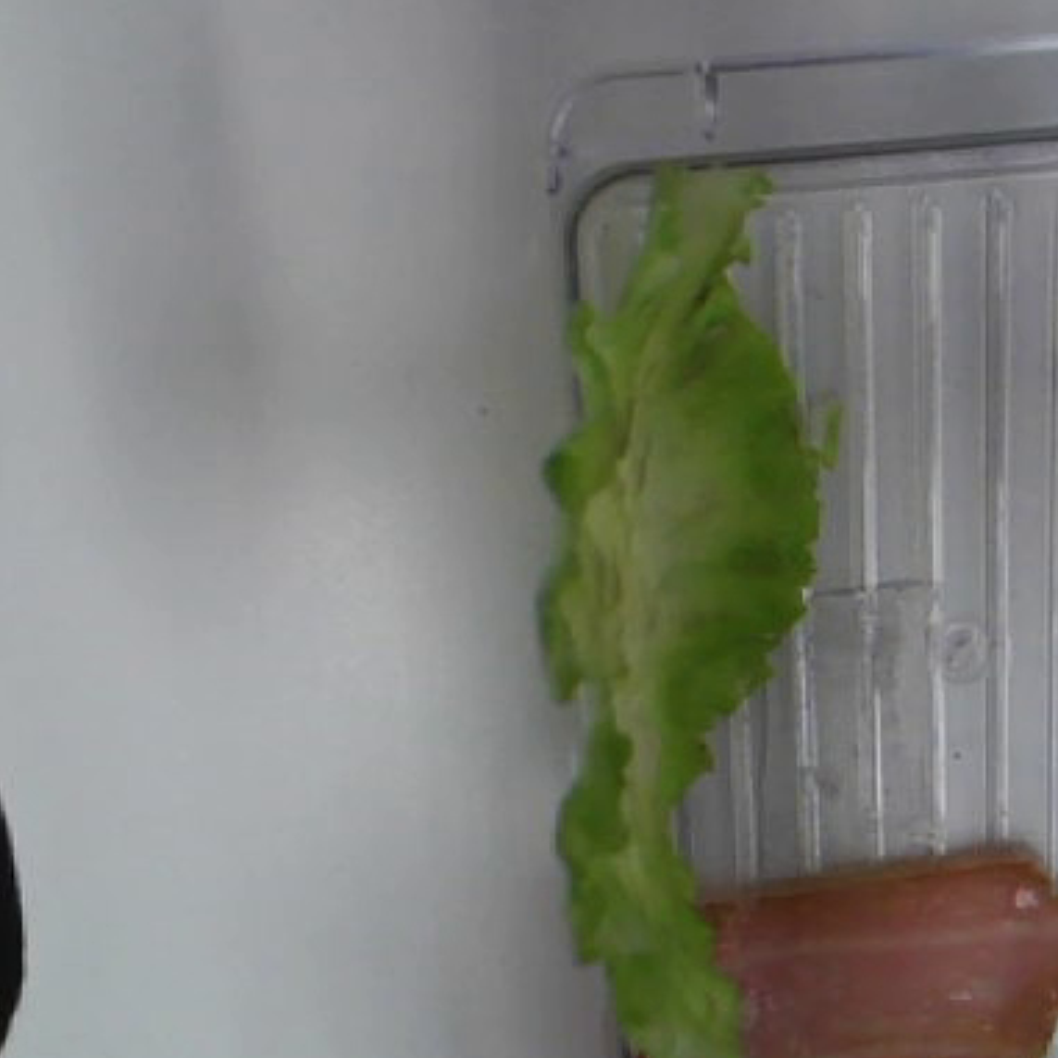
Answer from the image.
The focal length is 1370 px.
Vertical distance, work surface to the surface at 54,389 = 0 millimetres
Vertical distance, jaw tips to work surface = 108 millimetres
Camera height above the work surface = 220 millimetres
